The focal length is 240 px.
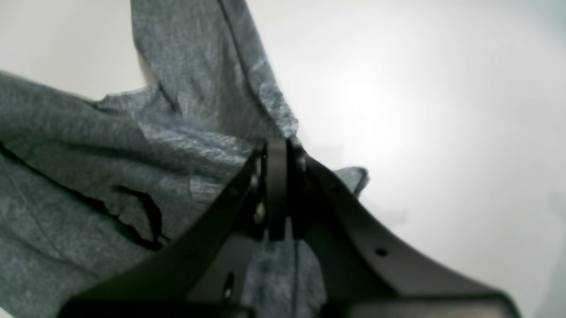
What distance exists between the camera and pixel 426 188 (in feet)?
0.895

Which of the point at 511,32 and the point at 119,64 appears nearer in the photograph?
the point at 119,64

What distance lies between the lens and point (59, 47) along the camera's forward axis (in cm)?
23.3

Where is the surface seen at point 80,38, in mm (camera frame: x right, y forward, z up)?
(-204, 238, 120)

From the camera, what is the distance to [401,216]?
0.862 feet

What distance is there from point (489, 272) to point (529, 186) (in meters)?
0.122

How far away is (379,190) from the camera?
0.864 ft

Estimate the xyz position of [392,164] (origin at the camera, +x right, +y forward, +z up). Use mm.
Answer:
(119, 271, -6)

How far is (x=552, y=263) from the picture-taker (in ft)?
0.933

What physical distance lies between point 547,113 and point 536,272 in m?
0.207

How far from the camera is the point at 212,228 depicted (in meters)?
0.066

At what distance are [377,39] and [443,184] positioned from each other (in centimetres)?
18.8

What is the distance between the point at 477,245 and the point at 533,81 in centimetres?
24.2

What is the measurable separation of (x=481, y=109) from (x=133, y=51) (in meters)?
0.407

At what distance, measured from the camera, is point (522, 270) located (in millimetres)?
276

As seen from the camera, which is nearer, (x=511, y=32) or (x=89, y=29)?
(x=89, y=29)

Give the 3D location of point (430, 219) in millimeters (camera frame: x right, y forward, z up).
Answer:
(161, 268, -67)

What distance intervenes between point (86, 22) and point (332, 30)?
26.1 centimetres

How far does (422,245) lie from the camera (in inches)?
10.27

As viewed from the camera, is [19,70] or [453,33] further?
[453,33]

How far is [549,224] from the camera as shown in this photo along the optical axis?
11.51 inches
